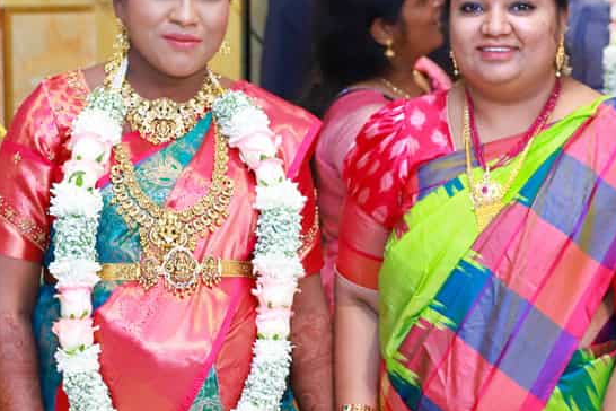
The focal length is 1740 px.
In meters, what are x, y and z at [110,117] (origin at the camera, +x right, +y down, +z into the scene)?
(-0.32, -0.14, 2.80)

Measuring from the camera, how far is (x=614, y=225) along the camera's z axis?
2.73 metres

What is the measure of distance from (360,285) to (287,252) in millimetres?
165

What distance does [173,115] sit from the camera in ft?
9.41

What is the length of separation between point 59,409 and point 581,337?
857 millimetres

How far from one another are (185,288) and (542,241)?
1.90ft

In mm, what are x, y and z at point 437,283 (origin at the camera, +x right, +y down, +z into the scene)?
(208, 126, 2786)

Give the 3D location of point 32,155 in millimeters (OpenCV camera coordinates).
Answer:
(-446, -81, 2822)

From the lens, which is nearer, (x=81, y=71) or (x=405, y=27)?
(x=81, y=71)

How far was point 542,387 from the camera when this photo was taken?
2742 mm

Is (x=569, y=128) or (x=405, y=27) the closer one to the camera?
(x=569, y=128)

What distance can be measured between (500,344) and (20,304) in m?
0.78

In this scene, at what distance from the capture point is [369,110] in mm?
3806

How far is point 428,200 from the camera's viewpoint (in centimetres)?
283

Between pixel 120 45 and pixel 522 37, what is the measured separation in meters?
0.66

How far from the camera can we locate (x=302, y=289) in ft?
9.58

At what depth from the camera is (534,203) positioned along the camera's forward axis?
2.76 m

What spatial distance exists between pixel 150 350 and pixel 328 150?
110 centimetres

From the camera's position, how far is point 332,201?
12.6ft

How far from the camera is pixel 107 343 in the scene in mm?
2809

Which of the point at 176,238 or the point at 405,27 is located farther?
the point at 405,27
